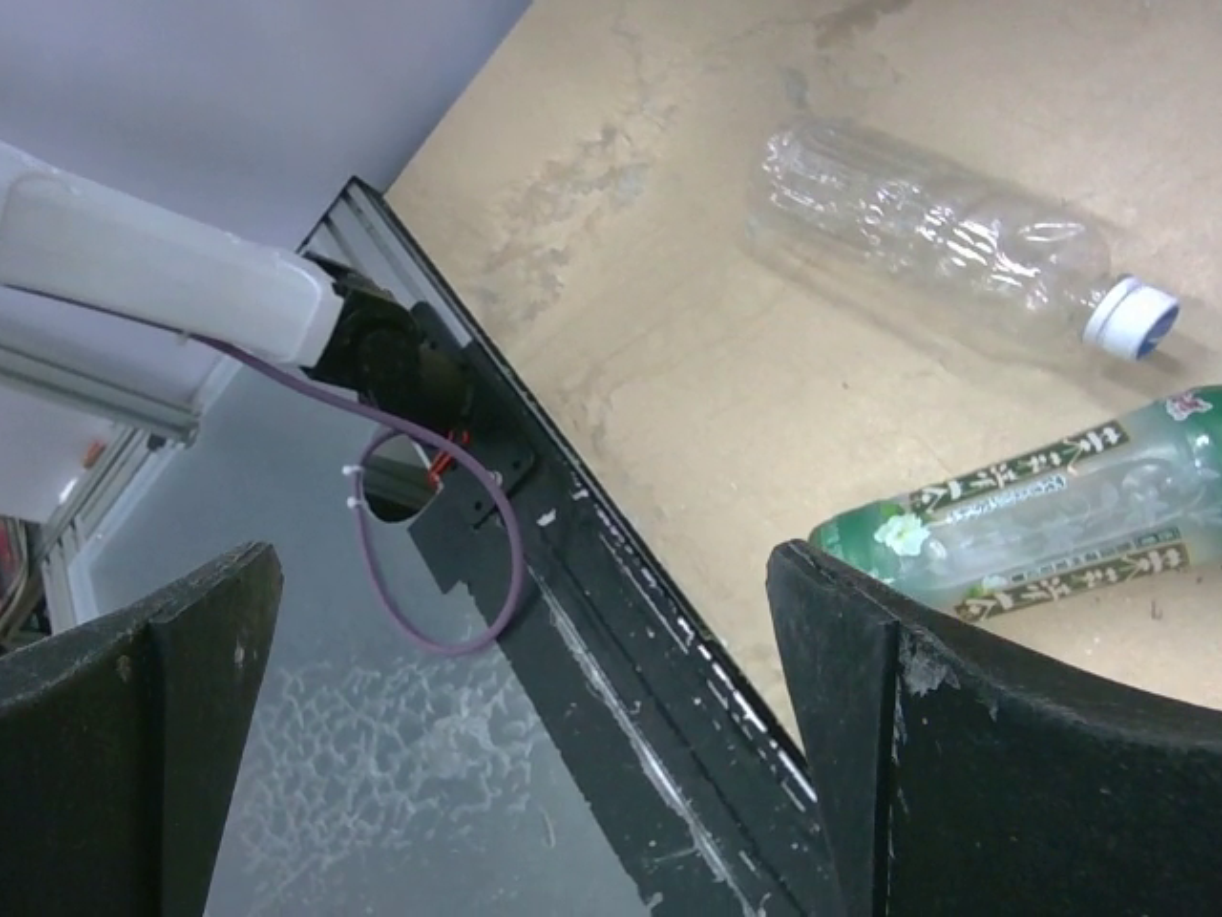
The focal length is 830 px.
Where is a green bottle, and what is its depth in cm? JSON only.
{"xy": [1171, 488], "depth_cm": 29.7}
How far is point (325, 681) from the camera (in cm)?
62.5
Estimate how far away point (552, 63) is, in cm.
66.1
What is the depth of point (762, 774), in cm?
41.8
